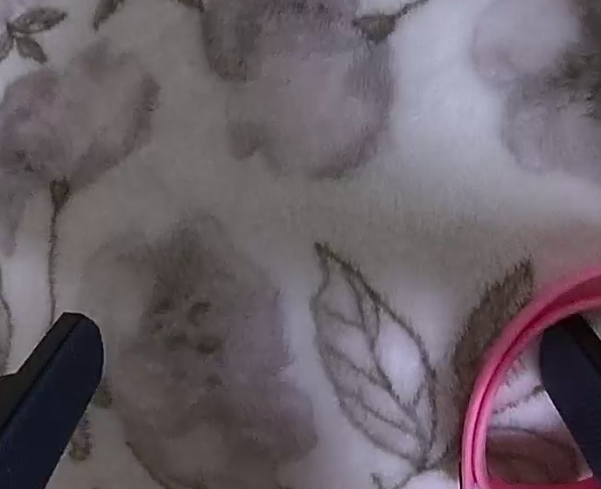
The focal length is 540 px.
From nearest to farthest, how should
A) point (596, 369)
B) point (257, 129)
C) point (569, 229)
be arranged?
point (596, 369) < point (569, 229) < point (257, 129)

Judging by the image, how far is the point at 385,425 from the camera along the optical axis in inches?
4.76

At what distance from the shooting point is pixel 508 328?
0.108 meters

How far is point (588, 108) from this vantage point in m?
0.112

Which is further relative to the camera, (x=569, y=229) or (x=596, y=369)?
(x=569, y=229)

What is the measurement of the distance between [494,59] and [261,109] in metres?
0.060

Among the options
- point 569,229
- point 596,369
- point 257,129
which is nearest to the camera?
point 596,369

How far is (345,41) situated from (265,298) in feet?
0.220

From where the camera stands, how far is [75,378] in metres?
0.107

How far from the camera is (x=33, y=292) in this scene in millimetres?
149

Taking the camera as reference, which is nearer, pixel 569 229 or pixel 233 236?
pixel 569 229

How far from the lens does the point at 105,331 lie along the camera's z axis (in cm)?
14.1

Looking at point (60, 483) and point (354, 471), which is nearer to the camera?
point (354, 471)

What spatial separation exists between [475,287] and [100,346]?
88 millimetres

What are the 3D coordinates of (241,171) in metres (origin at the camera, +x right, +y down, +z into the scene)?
(-0.015, -0.018, 0.134)

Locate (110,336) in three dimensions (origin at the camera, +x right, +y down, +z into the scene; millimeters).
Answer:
(-52, 26, 141)

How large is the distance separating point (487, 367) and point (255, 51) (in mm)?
96

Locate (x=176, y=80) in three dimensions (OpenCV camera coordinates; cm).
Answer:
(-3.4, -4.4, 14.0)

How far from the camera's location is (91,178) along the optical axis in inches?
5.71

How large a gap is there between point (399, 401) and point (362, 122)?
67 mm

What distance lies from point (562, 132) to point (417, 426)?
77 mm

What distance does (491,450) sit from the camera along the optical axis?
11.4 cm

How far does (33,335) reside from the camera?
0.148 m
